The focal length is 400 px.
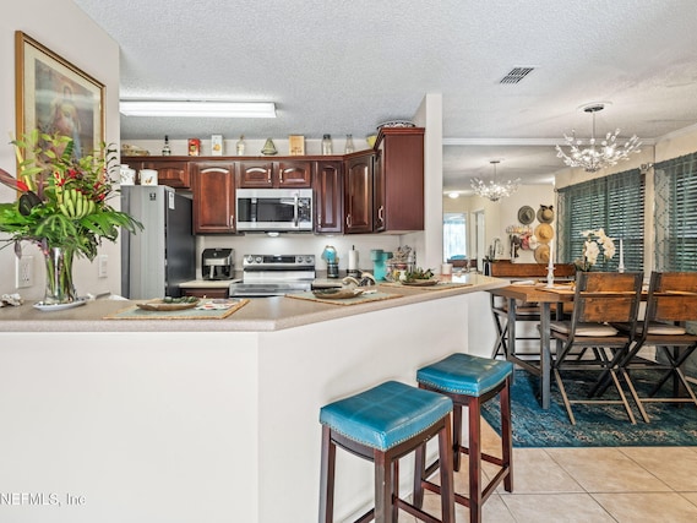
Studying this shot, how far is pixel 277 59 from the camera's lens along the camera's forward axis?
2628 mm

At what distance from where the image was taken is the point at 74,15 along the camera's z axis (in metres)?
2.05

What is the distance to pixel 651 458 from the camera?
7.72ft

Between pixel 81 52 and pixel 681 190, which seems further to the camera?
pixel 681 190

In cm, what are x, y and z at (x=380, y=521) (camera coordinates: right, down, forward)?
(10, 82, 125)

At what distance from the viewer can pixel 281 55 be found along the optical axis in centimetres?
258

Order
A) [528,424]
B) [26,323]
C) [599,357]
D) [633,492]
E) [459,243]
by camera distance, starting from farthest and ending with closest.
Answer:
[459,243] > [599,357] > [528,424] > [633,492] > [26,323]

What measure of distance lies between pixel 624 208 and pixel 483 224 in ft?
12.4

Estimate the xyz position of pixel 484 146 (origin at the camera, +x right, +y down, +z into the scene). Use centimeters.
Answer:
(166, -141, 485)

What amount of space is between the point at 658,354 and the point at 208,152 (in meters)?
5.18

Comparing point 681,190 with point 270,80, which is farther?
point 681,190

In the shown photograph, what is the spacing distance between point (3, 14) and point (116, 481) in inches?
75.0

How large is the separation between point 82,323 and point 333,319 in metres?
0.83

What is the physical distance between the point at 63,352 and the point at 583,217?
20.8ft

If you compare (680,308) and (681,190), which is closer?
(680,308)

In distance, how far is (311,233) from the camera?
14.1ft

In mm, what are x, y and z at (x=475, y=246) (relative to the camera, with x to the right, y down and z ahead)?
(2951, -340, 9215)

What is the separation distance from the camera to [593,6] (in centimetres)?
209

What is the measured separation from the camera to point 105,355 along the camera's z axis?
1341 millimetres

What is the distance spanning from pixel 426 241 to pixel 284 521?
7.74 ft

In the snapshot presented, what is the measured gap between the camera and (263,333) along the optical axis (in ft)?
4.42

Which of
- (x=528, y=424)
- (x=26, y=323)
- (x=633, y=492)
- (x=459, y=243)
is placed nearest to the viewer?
(x=26, y=323)

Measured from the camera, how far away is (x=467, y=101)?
3421 mm
